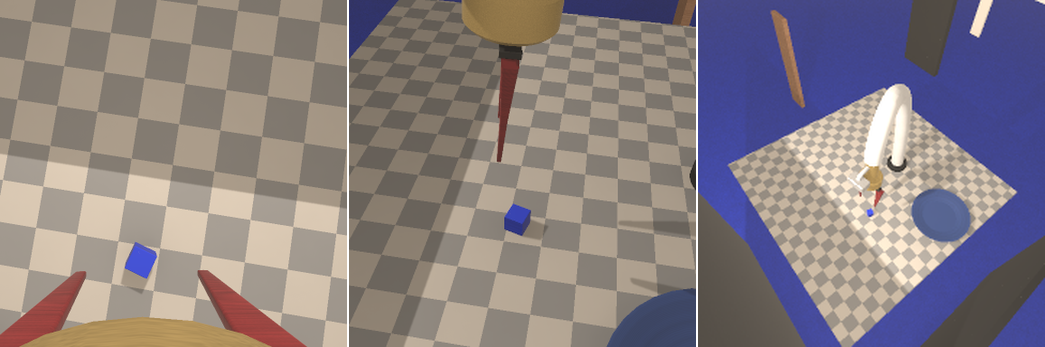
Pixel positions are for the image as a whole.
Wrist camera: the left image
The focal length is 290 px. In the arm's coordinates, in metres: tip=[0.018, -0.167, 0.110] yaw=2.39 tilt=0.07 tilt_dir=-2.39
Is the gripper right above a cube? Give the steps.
Cube: pixel (140, 260)
Spot straight below the gripper: (140, 235)
Offset right in the image ≈ 0.000 m
Offset up in the image ≈ -0.019 m
Image right, in the arm's axes = (cos(yaw), sin(yaw)) = (cos(2.39), sin(2.39)) = (-0.731, 0.683)
Image up, in the arm's axes = (-sin(yaw), cos(yaw)) = (-0.683, -0.731)
Move = offset right × image right + offset up × image up = 0.000 × (-0.731, 0.683) + (-0.019) × (-0.683, -0.731) = (0.013, 0.014) m
Target = tip + move = (0.018, -0.167) + (0.013, 0.014) = (0.031, -0.153) m
Length of the move = √(0.013² + 0.014²) = 0.019 m
Lined up (within 0.02 m)? 0.019 < 0.02, so yes
